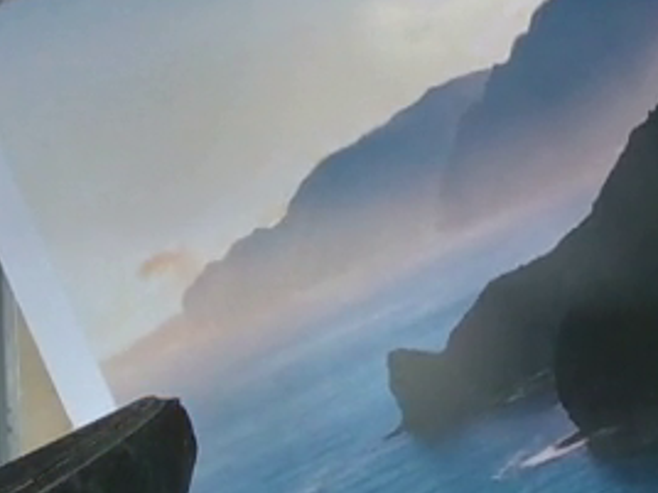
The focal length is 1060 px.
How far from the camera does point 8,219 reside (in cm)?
40.6

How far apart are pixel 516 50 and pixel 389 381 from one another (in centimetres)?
12.3

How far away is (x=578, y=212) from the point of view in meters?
0.354

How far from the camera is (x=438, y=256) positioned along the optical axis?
0.365 metres

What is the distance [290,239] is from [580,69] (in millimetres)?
117

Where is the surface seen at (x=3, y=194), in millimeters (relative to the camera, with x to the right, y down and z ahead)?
(-111, -19, 407)

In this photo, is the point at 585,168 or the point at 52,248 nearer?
the point at 585,168

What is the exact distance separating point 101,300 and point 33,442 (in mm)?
57

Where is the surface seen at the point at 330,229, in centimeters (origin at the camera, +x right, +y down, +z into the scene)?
(0.2, -0.6, 37.5)

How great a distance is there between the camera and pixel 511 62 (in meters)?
0.362

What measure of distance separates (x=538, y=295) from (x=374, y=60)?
10.1 cm

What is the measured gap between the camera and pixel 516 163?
1.181 ft

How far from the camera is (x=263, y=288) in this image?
380mm

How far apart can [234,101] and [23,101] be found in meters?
0.077

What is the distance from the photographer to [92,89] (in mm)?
401

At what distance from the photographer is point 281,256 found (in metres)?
0.379

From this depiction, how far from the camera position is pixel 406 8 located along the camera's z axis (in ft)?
1.222

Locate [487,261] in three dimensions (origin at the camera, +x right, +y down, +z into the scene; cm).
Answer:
(5.5, 0.5, 36.1)

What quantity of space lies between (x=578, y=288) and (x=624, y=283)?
0.053 feet
